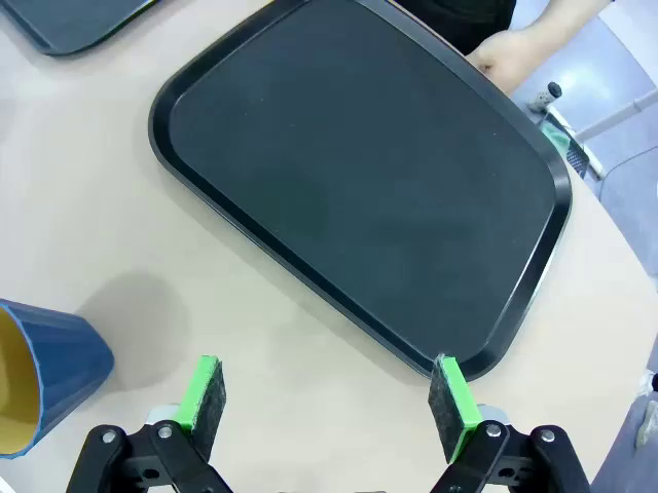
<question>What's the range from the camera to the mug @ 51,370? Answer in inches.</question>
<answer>About 5 inches</answer>
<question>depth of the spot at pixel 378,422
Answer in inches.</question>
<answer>About 10 inches</answer>
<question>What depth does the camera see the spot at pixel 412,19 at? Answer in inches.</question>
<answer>About 12 inches</answer>
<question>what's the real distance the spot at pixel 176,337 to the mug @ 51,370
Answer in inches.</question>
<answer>About 4 inches</answer>
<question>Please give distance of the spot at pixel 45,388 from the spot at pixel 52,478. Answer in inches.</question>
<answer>About 7 inches</answer>
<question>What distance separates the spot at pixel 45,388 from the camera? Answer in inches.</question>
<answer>About 5 inches</answer>
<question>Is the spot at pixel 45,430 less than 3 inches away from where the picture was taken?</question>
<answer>No</answer>
